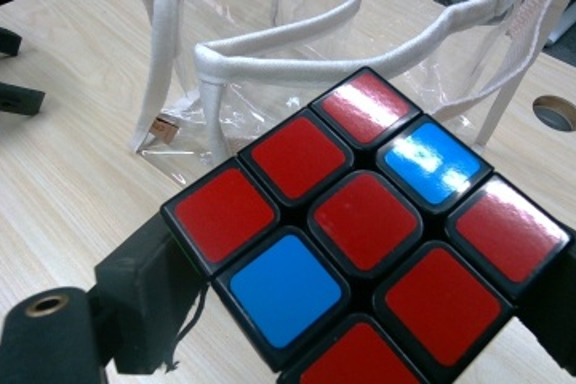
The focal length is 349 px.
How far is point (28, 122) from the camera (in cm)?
31.2
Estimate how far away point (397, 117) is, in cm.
6.5
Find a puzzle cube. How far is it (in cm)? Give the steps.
Location: (362, 229)
Edge pixels: (247, 337), (487, 163)
Span in the image = √((487 - 247)² + (337 - 163)²) = 296 px
Physical span ≈ 4.9 cm
Distance = focal length · physical span / span in the image = 349 · 4.9 / 296 = 5.8 cm
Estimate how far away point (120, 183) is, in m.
0.283
